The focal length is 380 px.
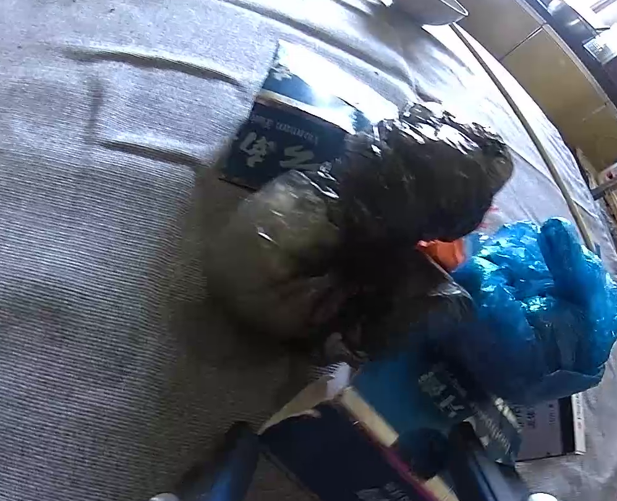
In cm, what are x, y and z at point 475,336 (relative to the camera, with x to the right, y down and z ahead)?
(4.7, 2.3, 9.8)

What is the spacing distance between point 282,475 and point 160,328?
0.066 m

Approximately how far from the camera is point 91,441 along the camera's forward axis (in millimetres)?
93

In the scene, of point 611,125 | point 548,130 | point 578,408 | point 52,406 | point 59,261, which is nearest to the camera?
point 52,406

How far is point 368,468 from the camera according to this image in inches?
3.67

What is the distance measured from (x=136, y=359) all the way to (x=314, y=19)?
0.300 metres

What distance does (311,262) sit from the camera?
10.8cm

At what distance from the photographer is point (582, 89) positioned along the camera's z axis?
3.761 ft

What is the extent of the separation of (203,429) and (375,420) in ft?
0.190

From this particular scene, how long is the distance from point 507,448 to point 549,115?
163.8cm

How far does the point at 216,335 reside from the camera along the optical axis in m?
0.129

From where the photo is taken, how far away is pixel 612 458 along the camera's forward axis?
0.220m

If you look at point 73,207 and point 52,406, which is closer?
point 52,406

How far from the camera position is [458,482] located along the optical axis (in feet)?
0.257

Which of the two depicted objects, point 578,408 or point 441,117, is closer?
point 441,117

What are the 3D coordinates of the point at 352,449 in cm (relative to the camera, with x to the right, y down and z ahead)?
(1.1, 5.5, 9.4)

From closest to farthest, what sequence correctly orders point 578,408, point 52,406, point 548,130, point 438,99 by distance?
point 52,406
point 578,408
point 438,99
point 548,130

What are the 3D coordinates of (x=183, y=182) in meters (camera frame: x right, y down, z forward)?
(-0.052, -0.030, 0.153)

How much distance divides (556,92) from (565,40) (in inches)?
9.51

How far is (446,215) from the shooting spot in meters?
0.112

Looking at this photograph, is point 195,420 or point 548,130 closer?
point 195,420

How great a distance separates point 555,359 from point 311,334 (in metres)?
0.076

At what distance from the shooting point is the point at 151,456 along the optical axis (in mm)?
99
